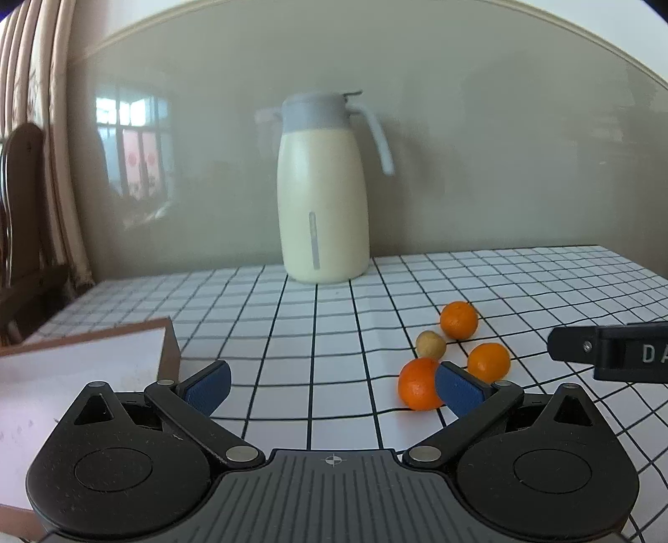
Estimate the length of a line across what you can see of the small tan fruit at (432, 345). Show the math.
Actual span ≈ 2.8 cm
Opposite edges: (415, 341), (446, 348)
Apparent span = √((446 − 415)² + (348 − 341)²) = 32 px
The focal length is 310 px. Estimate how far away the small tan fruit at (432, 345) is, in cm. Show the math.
Distance from the camera = focal length × actual span / apparent span = 310 × 2.8 / 32 = 27.1 cm
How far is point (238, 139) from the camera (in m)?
0.49
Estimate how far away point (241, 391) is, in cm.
24.5
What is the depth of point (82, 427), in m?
0.06
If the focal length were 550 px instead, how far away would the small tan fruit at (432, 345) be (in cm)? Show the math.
Distance from the camera = focal length × actual span / apparent span = 550 × 2.8 / 32 = 48.1 cm
